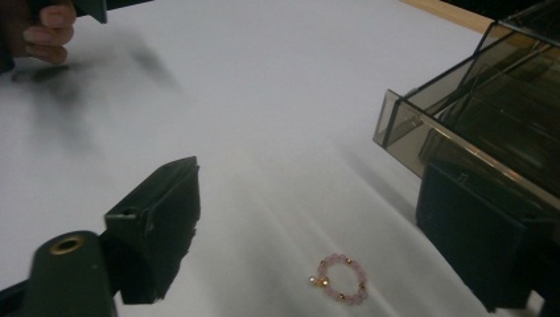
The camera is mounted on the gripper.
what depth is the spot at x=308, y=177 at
20.7 cm
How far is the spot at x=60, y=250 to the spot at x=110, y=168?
17.7 cm
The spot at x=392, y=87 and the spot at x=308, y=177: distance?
13.8 cm
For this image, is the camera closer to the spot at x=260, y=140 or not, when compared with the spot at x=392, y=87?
Yes
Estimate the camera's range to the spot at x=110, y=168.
21.7 cm
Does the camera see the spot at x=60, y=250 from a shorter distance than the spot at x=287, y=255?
Yes
